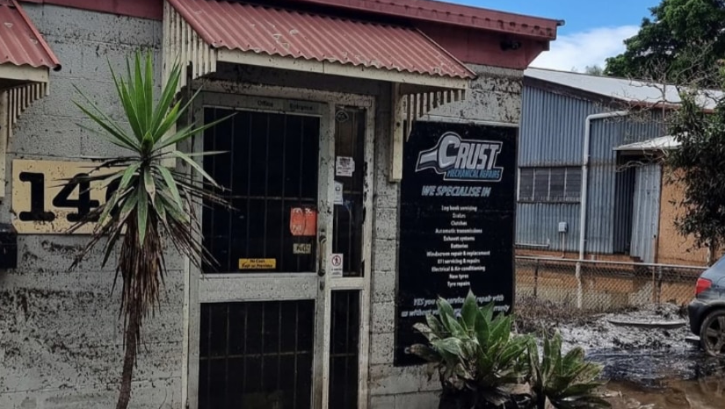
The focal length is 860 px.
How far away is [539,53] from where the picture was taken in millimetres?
7297

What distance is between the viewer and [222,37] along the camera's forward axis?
513cm

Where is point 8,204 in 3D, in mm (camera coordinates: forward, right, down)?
(5062, -2108, 3)

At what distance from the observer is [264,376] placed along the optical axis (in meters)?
6.05

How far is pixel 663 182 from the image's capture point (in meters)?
17.0

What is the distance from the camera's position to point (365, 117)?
6.43 meters

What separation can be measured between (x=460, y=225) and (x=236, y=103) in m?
2.10

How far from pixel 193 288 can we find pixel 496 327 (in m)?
2.15

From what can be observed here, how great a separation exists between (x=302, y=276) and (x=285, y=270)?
0.14 metres

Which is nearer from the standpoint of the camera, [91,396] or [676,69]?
[91,396]

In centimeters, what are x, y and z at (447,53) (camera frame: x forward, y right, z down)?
(643, 63, -113)

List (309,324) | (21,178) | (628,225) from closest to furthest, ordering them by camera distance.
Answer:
1. (21,178)
2. (309,324)
3. (628,225)

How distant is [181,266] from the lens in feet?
18.7

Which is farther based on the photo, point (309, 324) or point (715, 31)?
point (715, 31)

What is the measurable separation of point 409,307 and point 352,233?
0.74 metres

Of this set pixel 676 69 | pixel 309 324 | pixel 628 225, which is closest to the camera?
pixel 309 324

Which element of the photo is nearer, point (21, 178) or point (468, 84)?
point (21, 178)

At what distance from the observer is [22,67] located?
449 cm

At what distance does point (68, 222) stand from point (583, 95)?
1528 centimetres

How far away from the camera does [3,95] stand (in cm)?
494

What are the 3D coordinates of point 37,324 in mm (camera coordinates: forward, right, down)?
(5167, -1974, 728)

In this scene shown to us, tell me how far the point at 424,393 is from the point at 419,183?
1648 millimetres

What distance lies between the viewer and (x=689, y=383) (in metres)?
9.79
